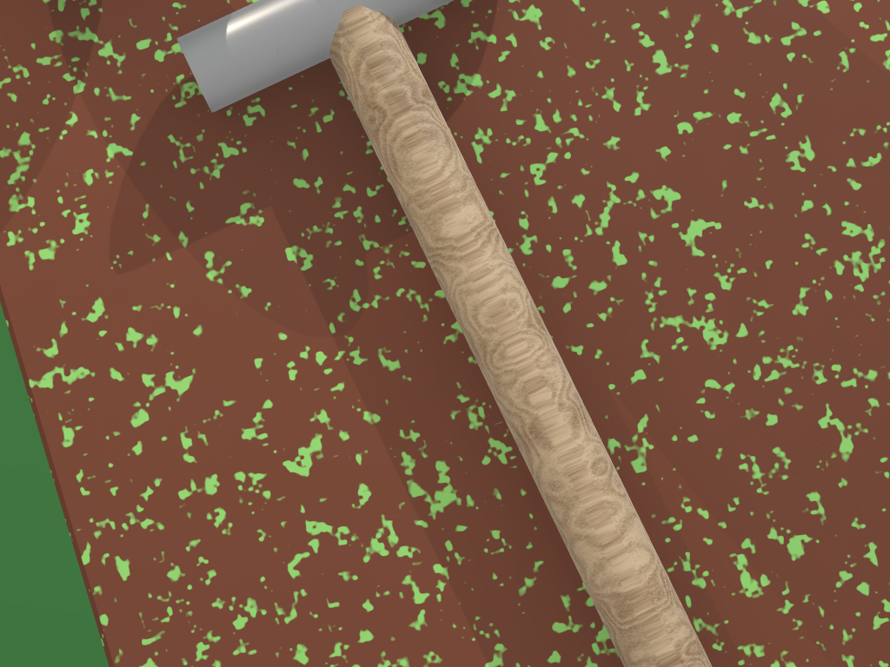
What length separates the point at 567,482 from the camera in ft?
1.941

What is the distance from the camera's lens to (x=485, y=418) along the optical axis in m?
0.619

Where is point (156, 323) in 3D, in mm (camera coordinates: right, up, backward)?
(-95, 3, -623)

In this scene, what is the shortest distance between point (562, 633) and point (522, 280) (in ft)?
0.376

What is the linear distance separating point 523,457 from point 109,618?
144 millimetres

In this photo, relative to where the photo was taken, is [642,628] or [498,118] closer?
[642,628]

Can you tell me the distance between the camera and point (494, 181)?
62.9cm

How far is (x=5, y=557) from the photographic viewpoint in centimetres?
152.1

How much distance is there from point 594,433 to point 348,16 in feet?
0.510

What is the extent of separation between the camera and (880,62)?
633 mm

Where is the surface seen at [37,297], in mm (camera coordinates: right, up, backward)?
(-134, 12, -625)

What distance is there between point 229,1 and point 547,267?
0.139 metres

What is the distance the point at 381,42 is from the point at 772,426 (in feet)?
0.584

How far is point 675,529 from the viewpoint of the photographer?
61.4 centimetres

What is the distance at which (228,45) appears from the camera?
608 millimetres

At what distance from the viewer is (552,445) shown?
593 millimetres

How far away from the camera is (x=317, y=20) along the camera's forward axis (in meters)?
0.609

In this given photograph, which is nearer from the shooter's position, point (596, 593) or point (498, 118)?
point (596, 593)

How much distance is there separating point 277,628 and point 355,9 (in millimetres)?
201

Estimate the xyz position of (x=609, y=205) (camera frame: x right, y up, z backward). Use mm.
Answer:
(55, 42, -628)
